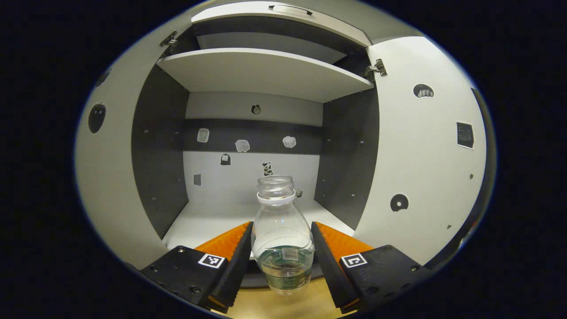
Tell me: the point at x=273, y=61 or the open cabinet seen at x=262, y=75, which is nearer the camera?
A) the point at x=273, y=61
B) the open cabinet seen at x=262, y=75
A
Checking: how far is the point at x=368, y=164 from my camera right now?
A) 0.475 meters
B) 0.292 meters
B
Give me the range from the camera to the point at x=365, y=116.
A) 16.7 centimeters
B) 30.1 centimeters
B
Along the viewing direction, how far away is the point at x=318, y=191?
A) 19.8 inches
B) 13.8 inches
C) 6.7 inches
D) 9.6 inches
A
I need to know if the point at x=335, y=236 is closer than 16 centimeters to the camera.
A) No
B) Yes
B
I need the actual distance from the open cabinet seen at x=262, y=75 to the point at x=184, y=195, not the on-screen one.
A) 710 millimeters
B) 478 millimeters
B
